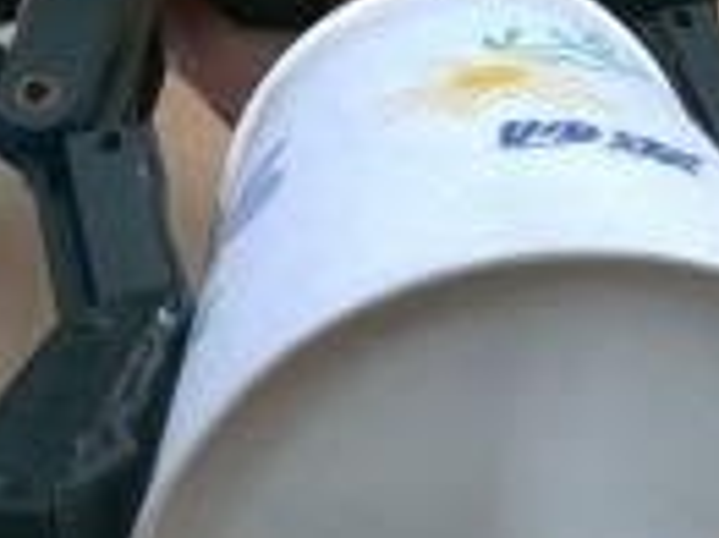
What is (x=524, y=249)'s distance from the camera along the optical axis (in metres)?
0.067

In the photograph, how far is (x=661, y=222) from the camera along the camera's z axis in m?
0.070

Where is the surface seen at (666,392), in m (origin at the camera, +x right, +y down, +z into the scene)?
(0.018, 0.007, 0.071)

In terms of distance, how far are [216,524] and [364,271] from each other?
18 mm

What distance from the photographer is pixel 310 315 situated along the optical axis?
2.75 inches

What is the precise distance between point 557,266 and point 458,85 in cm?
2.7

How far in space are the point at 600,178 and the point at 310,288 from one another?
20 millimetres

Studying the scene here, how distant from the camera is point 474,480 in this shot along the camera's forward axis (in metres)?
0.072

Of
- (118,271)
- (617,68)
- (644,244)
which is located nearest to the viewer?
(644,244)

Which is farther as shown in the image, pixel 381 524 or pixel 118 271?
pixel 118 271

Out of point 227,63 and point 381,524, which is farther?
point 227,63

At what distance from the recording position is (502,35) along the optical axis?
0.102 meters

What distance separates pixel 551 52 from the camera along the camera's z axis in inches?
3.85

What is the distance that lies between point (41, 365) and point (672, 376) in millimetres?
46

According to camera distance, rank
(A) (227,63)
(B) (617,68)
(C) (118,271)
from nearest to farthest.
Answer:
(B) (617,68) → (C) (118,271) → (A) (227,63)

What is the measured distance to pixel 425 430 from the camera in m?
0.071

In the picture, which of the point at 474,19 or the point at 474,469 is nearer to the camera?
the point at 474,469

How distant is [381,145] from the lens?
86 millimetres

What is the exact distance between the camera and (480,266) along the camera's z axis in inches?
2.65

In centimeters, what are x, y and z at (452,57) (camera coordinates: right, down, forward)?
(0.8, -1.7, 9.7)

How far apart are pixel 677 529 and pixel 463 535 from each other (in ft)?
0.044

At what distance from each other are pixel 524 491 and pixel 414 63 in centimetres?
4.0

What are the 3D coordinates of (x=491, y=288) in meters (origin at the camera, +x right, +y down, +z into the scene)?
(0.008, 0.001, 0.069)
